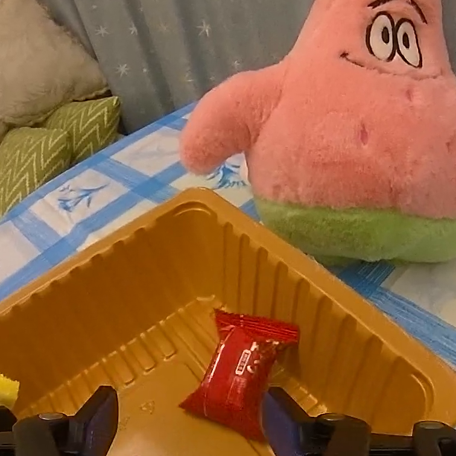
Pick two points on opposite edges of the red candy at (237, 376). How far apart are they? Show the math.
True size ~ 6.2 cm
Opposite edges: (220, 425), (259, 317)
Size in pixels = sqrt((259 - 220)**2 + (425 - 317)**2) = 115 px
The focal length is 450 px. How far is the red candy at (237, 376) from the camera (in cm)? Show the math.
Depth = focal length * true size / size in pixels = 450 * 6.2 / 115 = 24.3 cm
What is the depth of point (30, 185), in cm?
84.2
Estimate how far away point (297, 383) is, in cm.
24.5
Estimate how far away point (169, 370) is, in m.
0.277
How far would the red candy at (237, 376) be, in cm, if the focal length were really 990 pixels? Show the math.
Depth = focal length * true size / size in pixels = 990 * 6.2 / 115 = 53.4 cm
